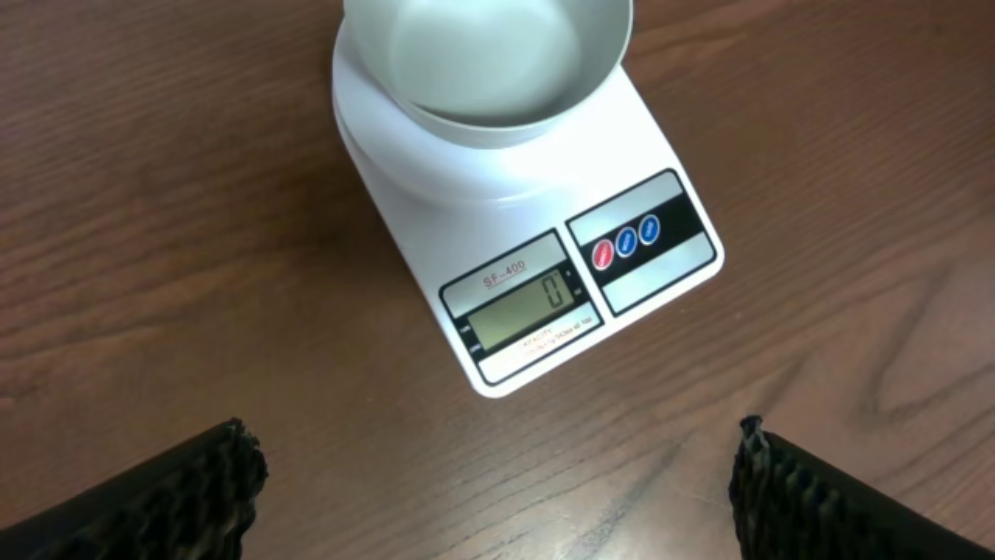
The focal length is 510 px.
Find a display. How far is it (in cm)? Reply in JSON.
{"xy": [544, 297], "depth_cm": 25.4}
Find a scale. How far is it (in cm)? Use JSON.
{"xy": [554, 232], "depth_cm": 25.7}
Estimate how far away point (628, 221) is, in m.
0.263
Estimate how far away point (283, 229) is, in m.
0.267
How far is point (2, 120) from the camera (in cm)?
26.4
